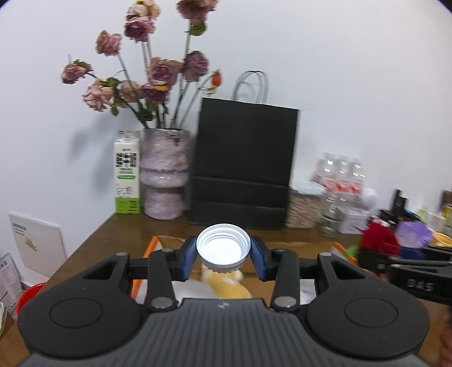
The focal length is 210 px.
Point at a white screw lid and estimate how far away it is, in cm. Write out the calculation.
Pixel: (223, 246)
Edges: (221, 273), (225, 223)
Size in the image = √((225 - 221)² + (273 - 223)²) = 50 px
Actual size ≈ 3.6 cm
Depth = focal length · actual size / size in the image = 210 · 3.6 / 50 = 15.1 cm
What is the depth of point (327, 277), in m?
0.072
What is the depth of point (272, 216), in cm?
55.3
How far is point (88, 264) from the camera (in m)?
0.319
